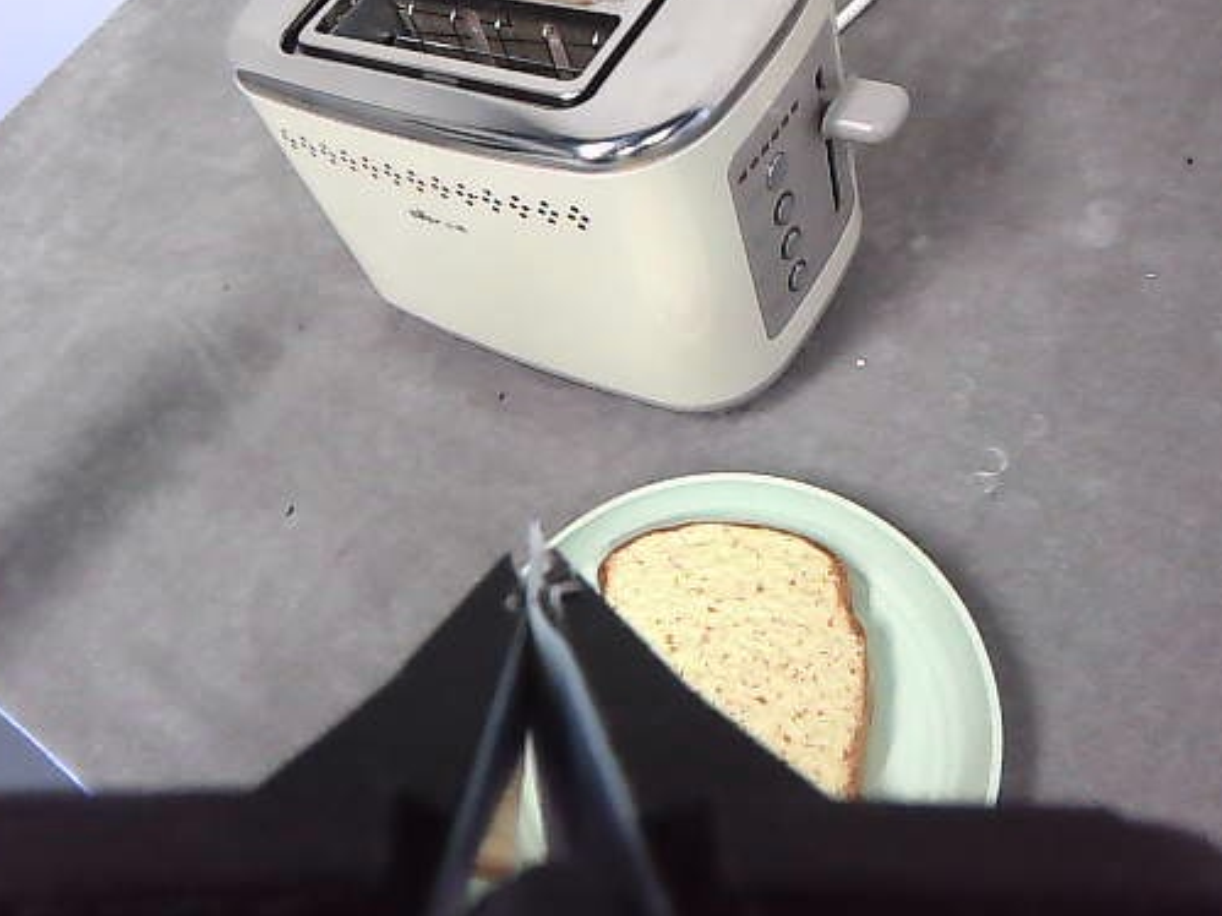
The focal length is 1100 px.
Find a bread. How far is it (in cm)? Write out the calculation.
Pixel: (745, 606)
Edges: (653, 532), (868, 706)
Size in pixels = √((868 − 653)² + (706 − 532)²) = 277 px
Actual size ≈ 10.8 cm
Distance = focal length × actual size / size in pixels = 1100 × 10.8 / 277 = 42.9 cm
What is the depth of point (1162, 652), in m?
0.401
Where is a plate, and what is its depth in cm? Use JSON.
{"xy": [936, 728], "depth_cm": 40.4}
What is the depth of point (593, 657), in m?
0.102
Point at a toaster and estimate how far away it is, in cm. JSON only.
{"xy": [598, 182], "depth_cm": 39.4}
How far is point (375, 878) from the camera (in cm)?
5.3
